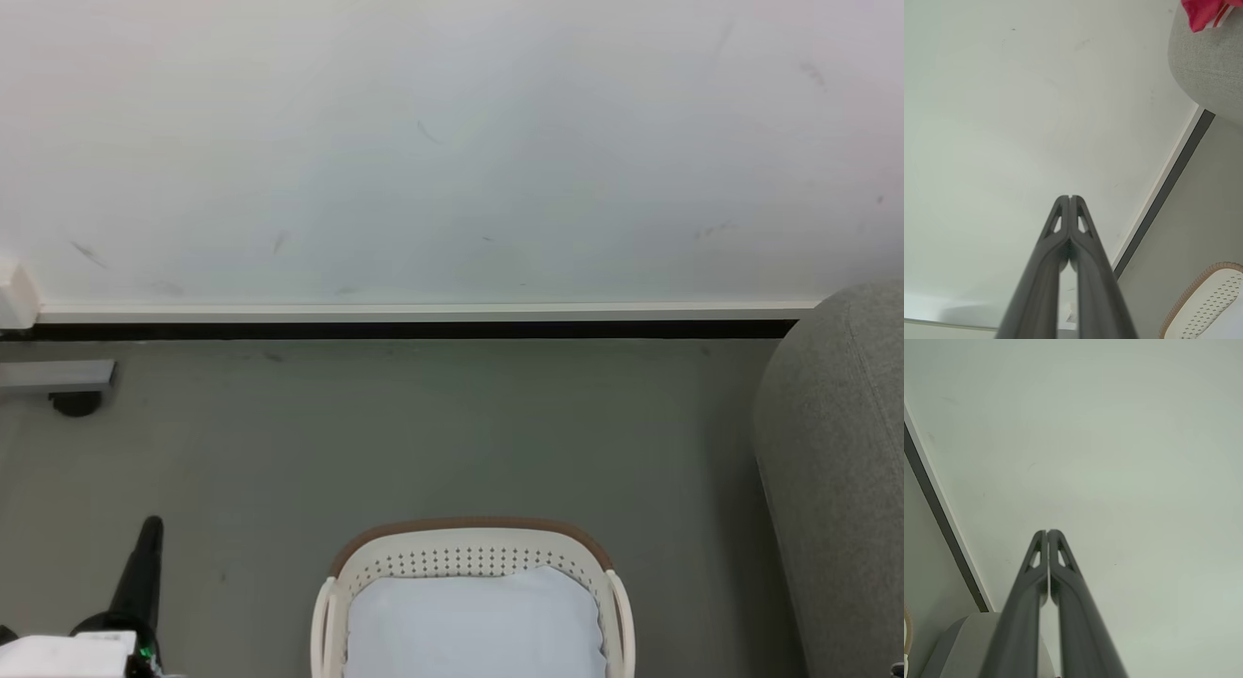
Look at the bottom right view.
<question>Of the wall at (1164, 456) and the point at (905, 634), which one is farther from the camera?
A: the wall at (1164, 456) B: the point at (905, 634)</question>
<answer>A</answer>
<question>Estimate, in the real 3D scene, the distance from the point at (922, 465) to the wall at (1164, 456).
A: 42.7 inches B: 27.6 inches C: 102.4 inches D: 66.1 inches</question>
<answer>B</answer>
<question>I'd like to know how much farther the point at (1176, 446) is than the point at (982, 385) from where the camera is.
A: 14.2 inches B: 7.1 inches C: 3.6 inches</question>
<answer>C</answer>
